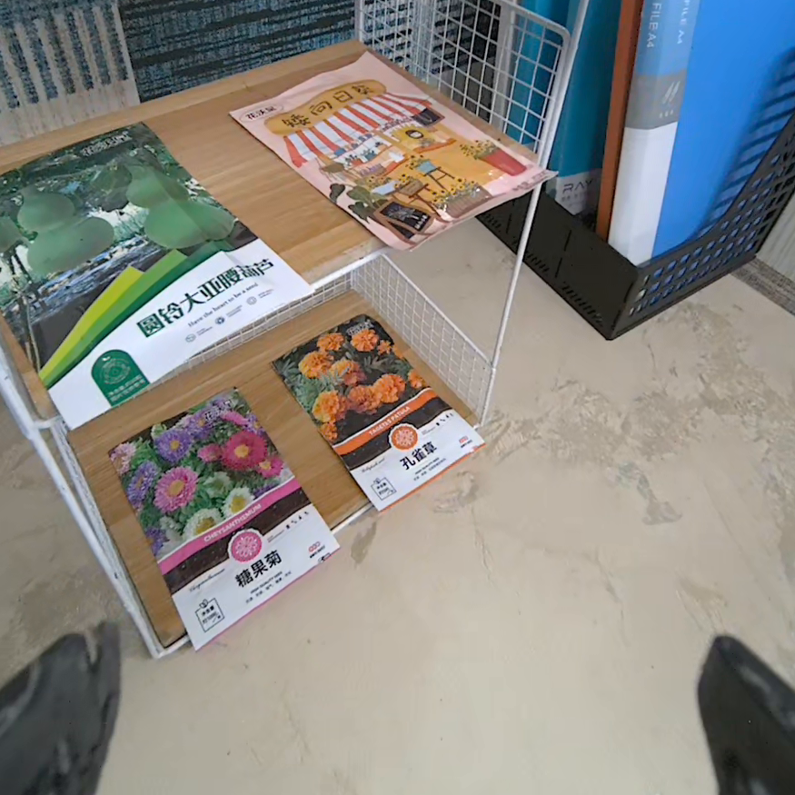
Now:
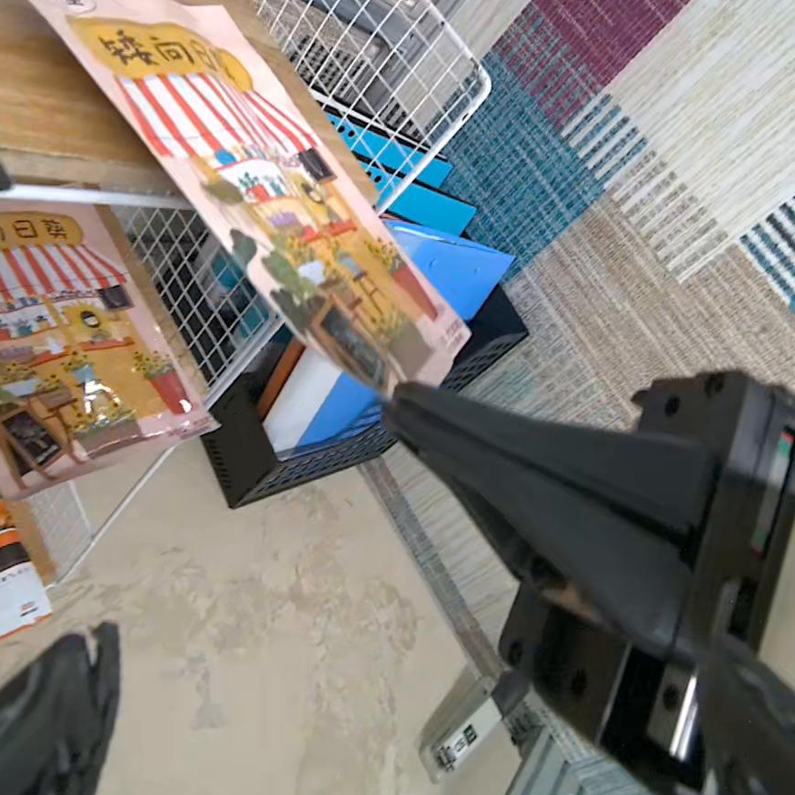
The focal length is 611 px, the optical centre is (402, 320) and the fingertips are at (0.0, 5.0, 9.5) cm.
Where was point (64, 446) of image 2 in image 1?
[431, 214]
